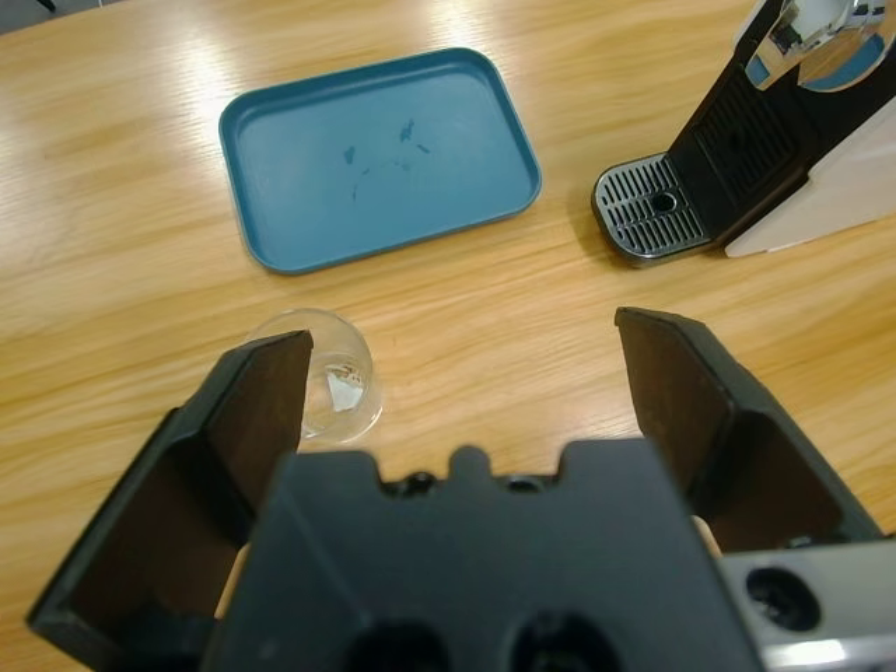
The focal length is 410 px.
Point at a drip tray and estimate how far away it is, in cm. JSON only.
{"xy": [646, 216], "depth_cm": 31.9}
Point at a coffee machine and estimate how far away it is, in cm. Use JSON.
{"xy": [781, 161], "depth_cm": 24.6}
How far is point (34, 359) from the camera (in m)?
0.292
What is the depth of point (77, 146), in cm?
33.5
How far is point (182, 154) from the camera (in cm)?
33.8
